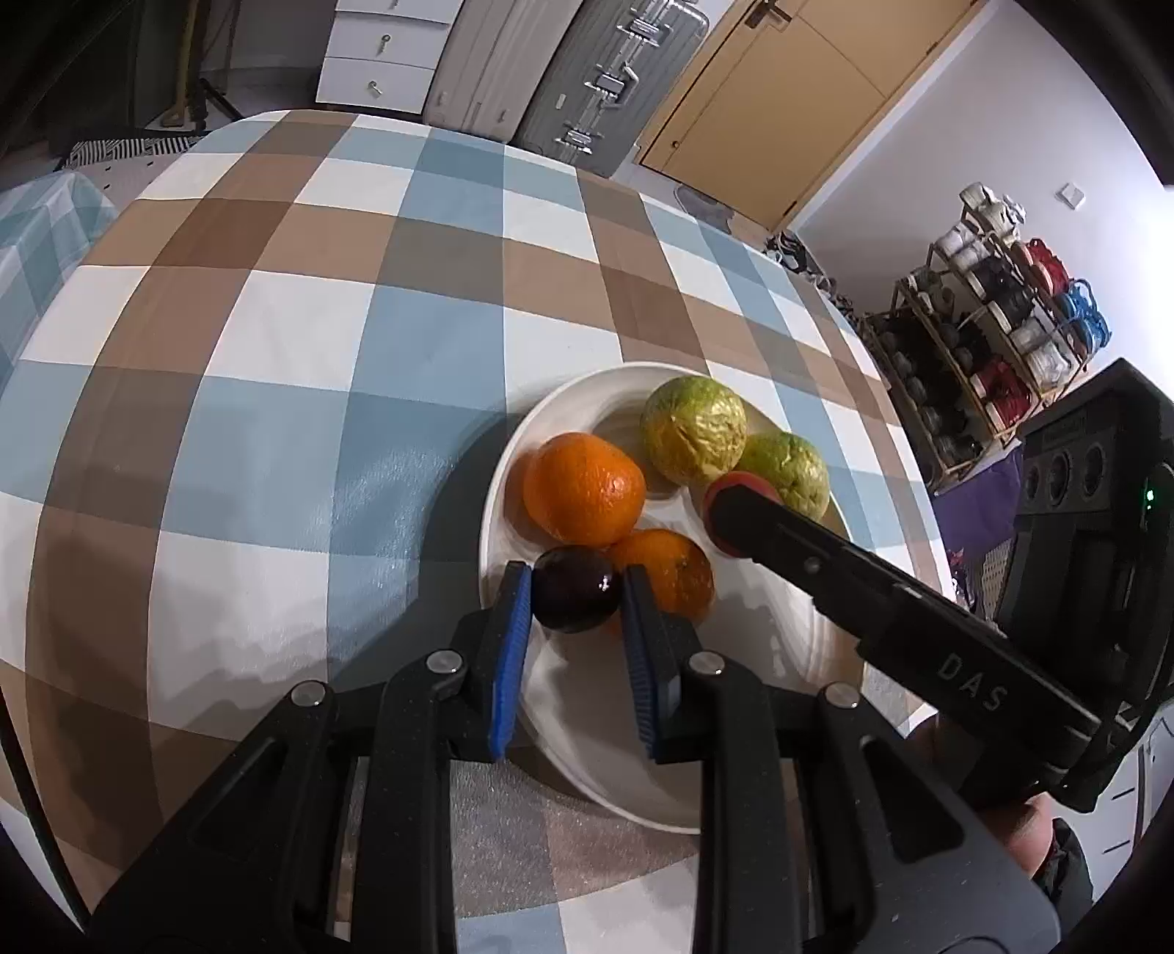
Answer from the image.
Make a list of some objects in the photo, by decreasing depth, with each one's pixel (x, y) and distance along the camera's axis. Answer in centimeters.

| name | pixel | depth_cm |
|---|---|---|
| orange fruit | [680, 574] | 13.9 |
| orange fruit | [581, 489] | 13.7 |
| white plate | [576, 703] | 13.5 |

